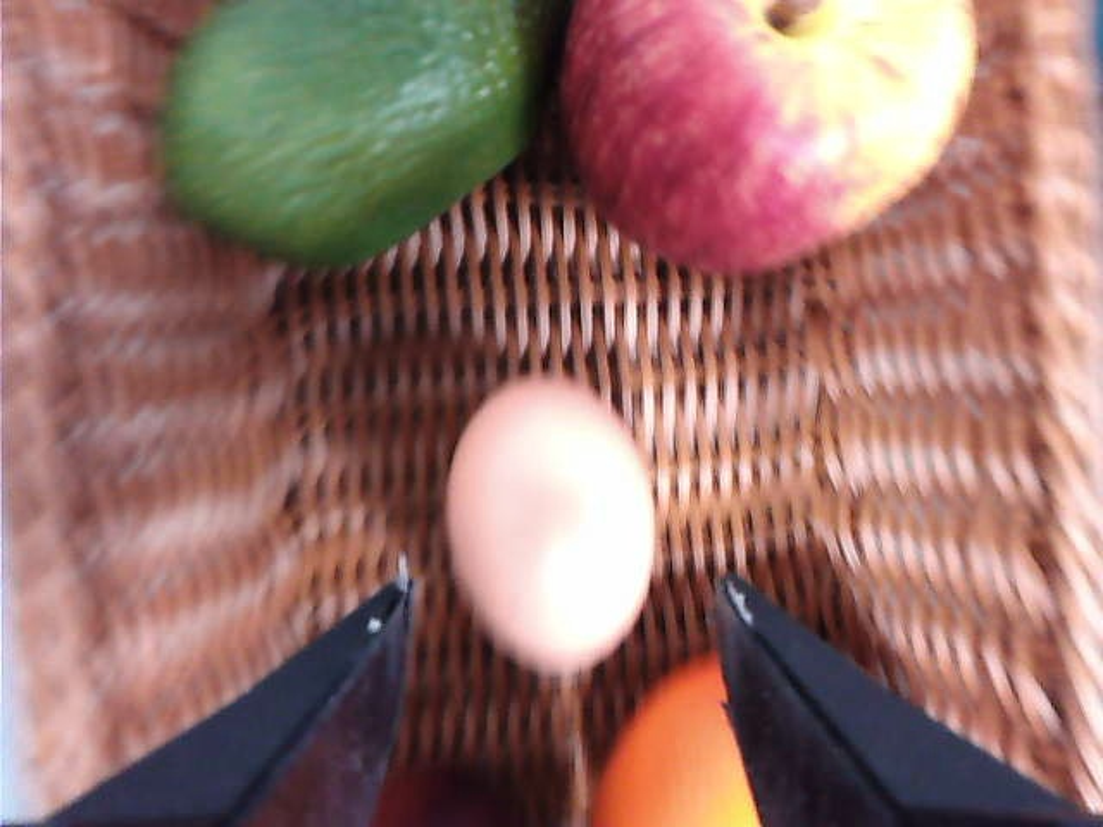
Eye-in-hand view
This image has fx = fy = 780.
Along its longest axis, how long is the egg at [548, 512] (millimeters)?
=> About 62 mm
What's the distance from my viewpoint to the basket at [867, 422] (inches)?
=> About 7.3 in
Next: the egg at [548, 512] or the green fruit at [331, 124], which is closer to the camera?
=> The green fruit
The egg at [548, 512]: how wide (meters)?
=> About 0.044 m
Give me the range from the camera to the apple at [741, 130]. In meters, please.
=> About 0.123 m
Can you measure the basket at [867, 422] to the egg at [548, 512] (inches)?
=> About 3.3 in
